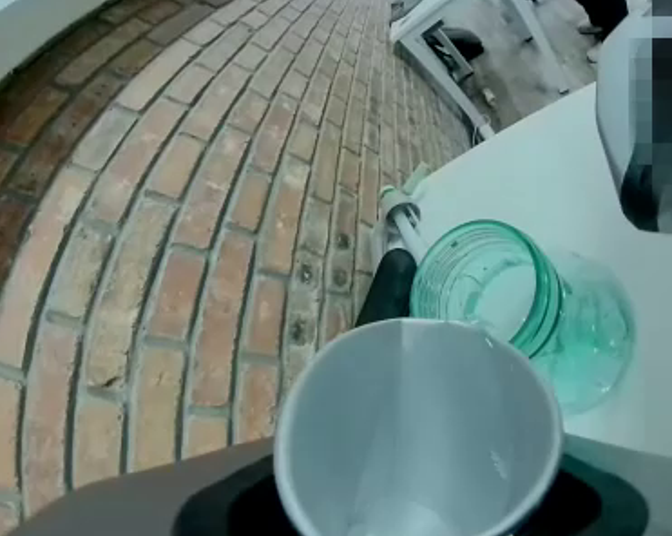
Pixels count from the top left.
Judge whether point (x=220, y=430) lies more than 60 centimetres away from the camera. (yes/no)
no
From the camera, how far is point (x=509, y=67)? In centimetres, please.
129.0 centimetres from the camera.
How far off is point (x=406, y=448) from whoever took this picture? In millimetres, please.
Roughly 91 millimetres.
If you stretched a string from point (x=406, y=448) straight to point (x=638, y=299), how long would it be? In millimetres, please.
Roughly 280 millimetres.
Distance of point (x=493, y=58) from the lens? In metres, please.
It's about 1.430 metres away.
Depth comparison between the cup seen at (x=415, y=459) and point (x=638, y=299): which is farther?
Point (x=638, y=299) is farther.
